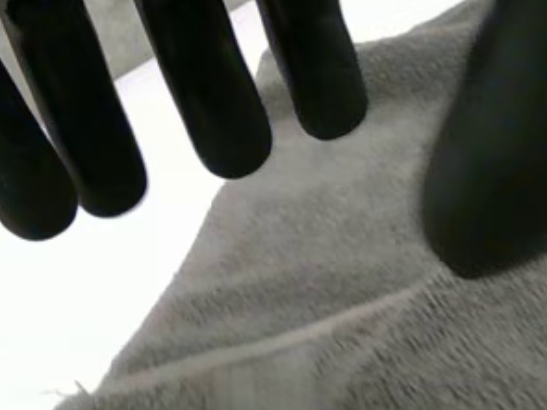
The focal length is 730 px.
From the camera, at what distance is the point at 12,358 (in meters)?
0.34

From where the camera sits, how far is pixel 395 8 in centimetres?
57.6

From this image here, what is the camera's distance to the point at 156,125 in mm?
555

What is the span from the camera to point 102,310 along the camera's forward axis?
1.124 feet

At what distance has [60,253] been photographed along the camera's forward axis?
41.9 centimetres
